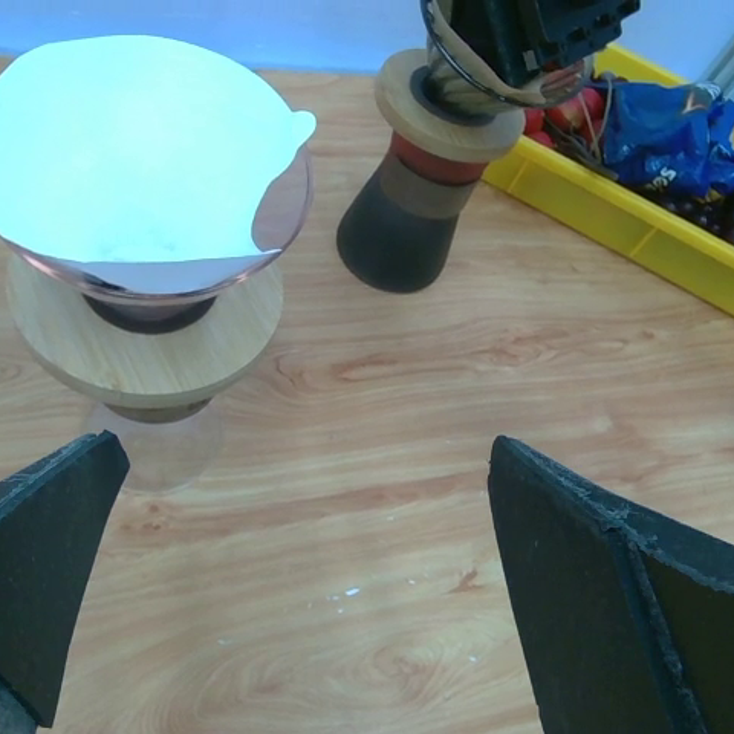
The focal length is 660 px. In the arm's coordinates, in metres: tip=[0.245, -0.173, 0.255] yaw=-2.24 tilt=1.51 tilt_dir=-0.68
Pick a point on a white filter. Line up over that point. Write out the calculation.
White filter: at (132, 138)
Spot straight below the gripper: (201, 668)
Error right in the image ≈ -0.054 m
Error up in the image ≈ 0.118 m
Image right, in the arm's axes = (cos(yaw), sin(yaw)) = (cos(-2.24), sin(-2.24)) = (-0.620, -0.784)
Image up, in the arm's axes = (-sin(yaw), cos(yaw)) = (0.784, -0.620)
Move = error right × image right + error up × image up = -0.054 × (-0.620, -0.784) + 0.118 × (0.784, -0.620) = (0.126, -0.031) m
New position = tip + move = (0.245, -0.173) + (0.126, -0.031) = (0.371, -0.204) m
Length of the move = √(0.126² + (-0.031)²) = 0.130 m
Lined up already (within 0.02 m)? 0.130 ≥ 0.02, so no
